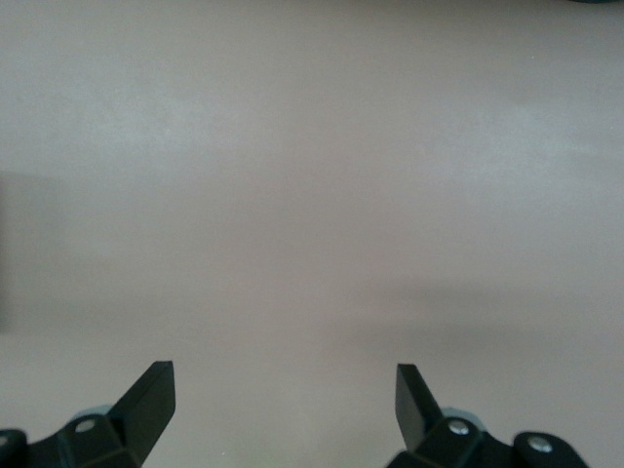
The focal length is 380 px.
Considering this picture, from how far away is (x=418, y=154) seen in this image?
58.6cm

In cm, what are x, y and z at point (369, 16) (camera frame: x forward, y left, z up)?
(55.6, -8.1, 32.6)

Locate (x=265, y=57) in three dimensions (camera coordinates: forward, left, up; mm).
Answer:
(557, 72, 265)

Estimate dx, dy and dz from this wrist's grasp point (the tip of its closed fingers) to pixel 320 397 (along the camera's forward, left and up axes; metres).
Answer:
(0.468, -0.021, -0.212)

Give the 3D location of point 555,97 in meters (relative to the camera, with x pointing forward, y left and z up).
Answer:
(0.583, -0.376, 0.215)

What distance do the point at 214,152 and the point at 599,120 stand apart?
0.604 meters

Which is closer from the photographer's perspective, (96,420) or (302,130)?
(96,420)

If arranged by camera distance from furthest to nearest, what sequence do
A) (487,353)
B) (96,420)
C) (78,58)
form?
(487,353), (78,58), (96,420)

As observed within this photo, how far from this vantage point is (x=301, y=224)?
59.2 centimetres

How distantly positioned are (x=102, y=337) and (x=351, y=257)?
0.420 m

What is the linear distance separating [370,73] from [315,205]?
215 mm

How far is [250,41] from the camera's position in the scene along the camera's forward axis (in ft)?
1.817

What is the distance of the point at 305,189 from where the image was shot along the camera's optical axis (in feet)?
1.921

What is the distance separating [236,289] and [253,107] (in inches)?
11.09

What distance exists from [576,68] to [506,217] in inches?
9.88

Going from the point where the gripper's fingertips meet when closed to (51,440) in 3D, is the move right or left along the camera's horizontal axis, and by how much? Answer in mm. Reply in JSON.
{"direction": "left", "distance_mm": 62}

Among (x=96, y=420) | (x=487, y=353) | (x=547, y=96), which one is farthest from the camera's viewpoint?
(x=487, y=353)

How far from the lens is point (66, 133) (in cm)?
56.0

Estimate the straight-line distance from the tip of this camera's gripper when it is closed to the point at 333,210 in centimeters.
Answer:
44.1

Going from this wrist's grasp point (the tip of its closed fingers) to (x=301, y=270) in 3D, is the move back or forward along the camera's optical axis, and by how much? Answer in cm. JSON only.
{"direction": "forward", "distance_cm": 43.8}

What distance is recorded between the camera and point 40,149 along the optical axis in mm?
561

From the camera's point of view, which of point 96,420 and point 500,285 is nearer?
point 96,420

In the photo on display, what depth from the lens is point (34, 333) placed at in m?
0.597

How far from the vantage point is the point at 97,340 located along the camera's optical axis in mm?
603

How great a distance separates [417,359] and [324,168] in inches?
13.87

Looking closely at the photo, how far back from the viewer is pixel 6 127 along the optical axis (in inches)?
21.85

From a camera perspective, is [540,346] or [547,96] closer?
[547,96]
